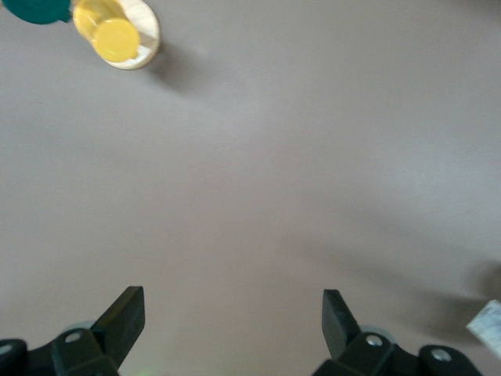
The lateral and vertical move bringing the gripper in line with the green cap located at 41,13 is 217 mm left and 237 mm up.
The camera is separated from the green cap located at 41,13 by 323 mm.
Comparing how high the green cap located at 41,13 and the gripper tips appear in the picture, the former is higher.
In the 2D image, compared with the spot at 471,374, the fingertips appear higher.
